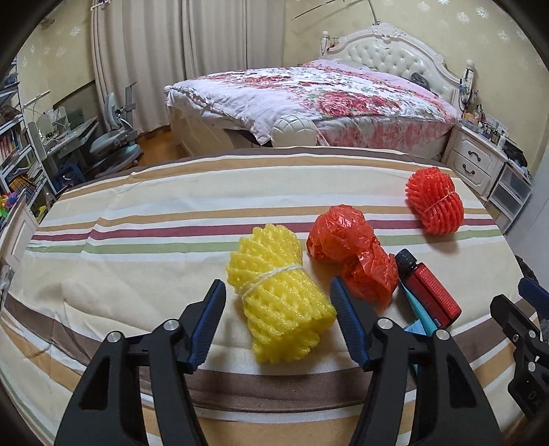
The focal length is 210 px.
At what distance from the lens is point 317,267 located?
15.7 cm

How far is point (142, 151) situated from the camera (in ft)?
5.78

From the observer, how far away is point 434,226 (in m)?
0.16

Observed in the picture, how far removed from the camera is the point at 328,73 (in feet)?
4.61

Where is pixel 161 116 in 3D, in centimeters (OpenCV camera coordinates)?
(-142.3, -139.4, 200.1)

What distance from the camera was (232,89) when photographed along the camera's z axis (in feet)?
2.04

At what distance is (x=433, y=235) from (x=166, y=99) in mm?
1987

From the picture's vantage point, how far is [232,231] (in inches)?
7.18

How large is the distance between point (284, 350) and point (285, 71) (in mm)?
1682

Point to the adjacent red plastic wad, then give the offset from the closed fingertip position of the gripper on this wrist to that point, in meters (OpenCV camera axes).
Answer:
[353, 254], offset (0.047, -0.020, -0.008)

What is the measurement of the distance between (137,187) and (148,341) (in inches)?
9.78

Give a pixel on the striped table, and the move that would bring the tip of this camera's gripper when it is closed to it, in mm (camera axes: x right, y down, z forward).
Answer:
(144, 240), offset (-130, -25, 46)

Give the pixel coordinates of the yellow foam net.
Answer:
(280, 298)

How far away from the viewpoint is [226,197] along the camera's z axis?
0.705 ft

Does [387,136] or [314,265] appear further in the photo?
[387,136]

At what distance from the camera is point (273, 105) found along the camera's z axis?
433 millimetres

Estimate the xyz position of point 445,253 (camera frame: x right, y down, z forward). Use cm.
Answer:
(16.6, 2.3, 15.8)

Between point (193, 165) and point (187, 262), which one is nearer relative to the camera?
point (187, 262)

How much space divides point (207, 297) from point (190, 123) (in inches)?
52.40

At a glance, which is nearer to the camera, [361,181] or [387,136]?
[361,181]
